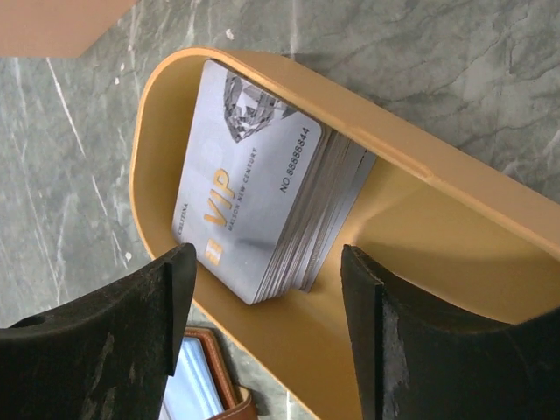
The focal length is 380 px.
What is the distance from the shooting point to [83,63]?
0.783 ft

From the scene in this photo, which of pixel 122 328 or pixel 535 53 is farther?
pixel 535 53

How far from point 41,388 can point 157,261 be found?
0.071 m

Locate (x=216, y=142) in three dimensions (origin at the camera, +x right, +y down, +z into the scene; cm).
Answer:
(-2.4, -2.6, 14.5)

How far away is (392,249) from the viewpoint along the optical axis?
14.6 centimetres

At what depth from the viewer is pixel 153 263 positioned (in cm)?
12.3

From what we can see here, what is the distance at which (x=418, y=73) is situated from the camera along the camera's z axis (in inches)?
4.96

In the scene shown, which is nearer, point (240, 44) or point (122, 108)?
point (240, 44)

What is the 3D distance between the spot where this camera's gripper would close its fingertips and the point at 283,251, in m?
0.007

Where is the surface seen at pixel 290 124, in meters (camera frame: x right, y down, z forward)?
(0.003, -0.028, 0.123)

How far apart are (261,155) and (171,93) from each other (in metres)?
0.046

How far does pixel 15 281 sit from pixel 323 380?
455mm

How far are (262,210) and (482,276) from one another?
0.264ft

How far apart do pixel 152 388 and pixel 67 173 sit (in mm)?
245

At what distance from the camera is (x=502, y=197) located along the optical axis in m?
0.094

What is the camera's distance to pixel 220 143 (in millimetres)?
144

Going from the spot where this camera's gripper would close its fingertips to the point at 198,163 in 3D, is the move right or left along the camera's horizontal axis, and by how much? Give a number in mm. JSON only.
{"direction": "left", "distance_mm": 29}

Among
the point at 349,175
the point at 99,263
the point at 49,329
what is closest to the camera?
the point at 49,329

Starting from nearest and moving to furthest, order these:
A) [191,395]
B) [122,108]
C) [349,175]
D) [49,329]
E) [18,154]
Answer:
[49,329] → [349,175] → [122,108] → [191,395] → [18,154]

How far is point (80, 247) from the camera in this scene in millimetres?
318

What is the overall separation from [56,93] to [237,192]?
203 millimetres

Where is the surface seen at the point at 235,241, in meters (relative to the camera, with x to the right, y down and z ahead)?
(-0.018, 0.013, 0.155)

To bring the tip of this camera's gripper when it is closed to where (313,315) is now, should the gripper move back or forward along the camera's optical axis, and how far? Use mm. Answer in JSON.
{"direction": "forward", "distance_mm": 23}

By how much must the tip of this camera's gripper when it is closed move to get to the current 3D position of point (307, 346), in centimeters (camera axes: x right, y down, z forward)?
(1.6, 4.0, 1.0)

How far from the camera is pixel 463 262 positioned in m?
0.131

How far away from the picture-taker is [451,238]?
0.432ft

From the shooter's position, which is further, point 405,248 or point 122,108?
point 122,108
